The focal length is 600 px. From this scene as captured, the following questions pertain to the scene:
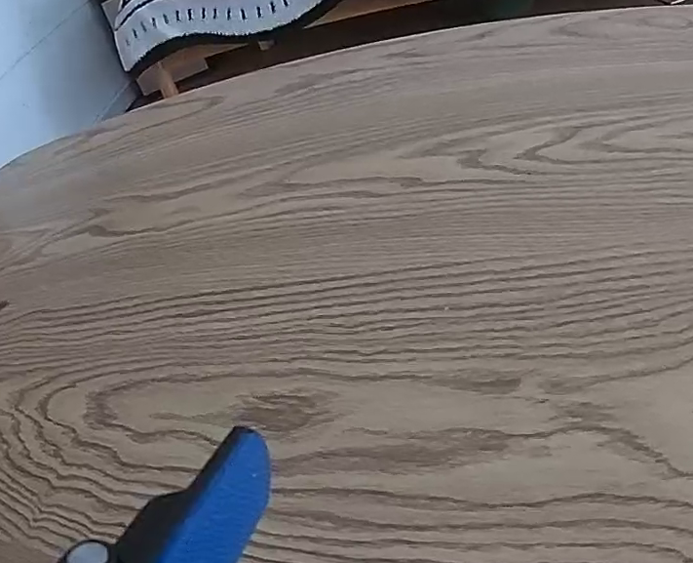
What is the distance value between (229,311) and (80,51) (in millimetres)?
1668

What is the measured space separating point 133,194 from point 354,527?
1.155ft

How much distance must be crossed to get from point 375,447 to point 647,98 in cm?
27.9

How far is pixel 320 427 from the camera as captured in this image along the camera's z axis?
0.843ft

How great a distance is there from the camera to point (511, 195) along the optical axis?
0.316m

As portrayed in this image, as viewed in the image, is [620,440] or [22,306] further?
[22,306]

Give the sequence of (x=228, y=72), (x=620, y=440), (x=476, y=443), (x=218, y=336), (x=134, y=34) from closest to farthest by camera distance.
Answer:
(x=620, y=440), (x=476, y=443), (x=218, y=336), (x=134, y=34), (x=228, y=72)

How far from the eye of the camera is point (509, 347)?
25.0 cm

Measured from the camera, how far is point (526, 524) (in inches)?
7.68

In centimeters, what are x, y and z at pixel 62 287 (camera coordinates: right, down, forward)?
(-21.9, 0.5, 41.8)

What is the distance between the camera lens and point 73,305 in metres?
0.395

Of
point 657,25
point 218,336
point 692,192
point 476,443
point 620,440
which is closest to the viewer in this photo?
point 620,440

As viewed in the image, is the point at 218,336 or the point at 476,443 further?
the point at 218,336

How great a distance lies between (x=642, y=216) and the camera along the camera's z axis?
27.2 centimetres

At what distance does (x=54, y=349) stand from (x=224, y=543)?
0.332 m

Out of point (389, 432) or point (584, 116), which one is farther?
point (584, 116)

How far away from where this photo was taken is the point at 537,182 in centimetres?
31.5

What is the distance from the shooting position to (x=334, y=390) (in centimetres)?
26.8

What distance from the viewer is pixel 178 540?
3.19 inches

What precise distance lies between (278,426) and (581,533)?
13.9cm

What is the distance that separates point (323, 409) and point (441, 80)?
278mm

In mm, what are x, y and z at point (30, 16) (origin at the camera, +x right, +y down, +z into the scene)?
(-950, -717, 1413)

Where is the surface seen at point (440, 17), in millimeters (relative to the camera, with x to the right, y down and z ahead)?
(225, -714, 1491)
